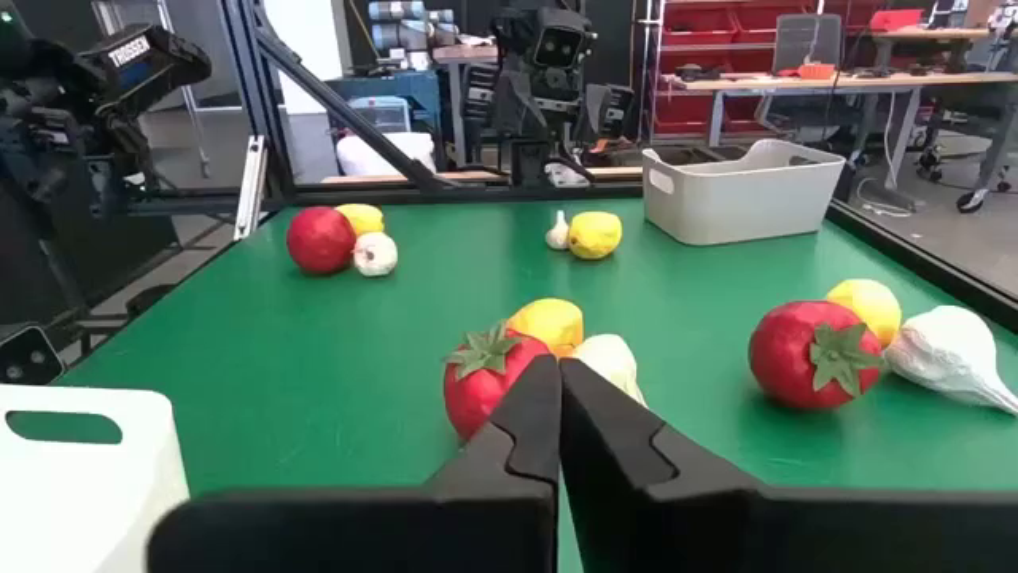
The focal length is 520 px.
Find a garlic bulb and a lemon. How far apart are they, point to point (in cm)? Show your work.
Garlic bulb: pixel (942, 350), depth ≈ 30.8 cm
Lemon: pixel (595, 228), depth ≈ 52.3 cm
Offset across the image ≈ 20.0 cm
Depth offset = 52.3 - 30.8 = 21.5 cm
Distance = √(offset across the image² + depth offset²) = √(20.0² + 21.5²) = 29.4 cm
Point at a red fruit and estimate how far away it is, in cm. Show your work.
Position in the image: (815, 347)
Edges: (815, 301), (815, 408)
Apparent size = 408 - 301 = 107 px
Real size ≈ 6.2 cm
Distance = focal length × real size / apparent size = 520 × 6.2 / 107 = 30.1 cm
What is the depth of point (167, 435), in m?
0.21
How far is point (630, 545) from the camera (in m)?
0.06
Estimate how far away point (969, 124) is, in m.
2.82
